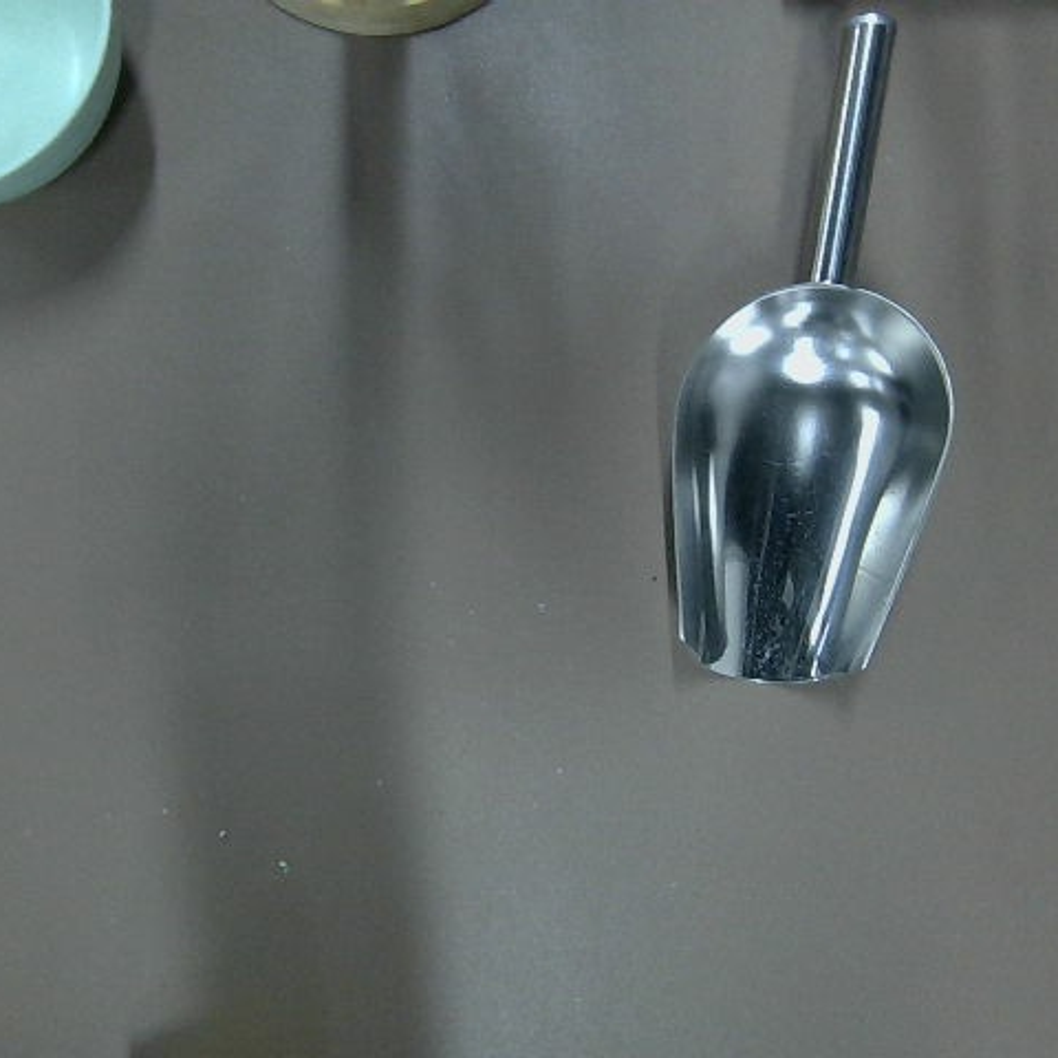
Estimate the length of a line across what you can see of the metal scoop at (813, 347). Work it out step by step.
Actual size ~ 8.1 cm
Endpoints: (725, 320), (950, 391)
Apparent size = sqrt((950 - 725)**2 + (391 - 320)**2) = 236 px
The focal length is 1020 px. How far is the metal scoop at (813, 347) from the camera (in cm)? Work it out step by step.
Distance from the camera = focal length * actual size / apparent size = 1020 * 8.1 / 236 = 35.0 cm
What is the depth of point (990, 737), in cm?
38.8
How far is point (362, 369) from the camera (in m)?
0.403
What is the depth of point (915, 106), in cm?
40.1
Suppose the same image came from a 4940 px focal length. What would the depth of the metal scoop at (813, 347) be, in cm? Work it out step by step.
Distance from the camera = focal length * actual size / apparent size = 4940 * 8.1 / 236 = 169.6 cm
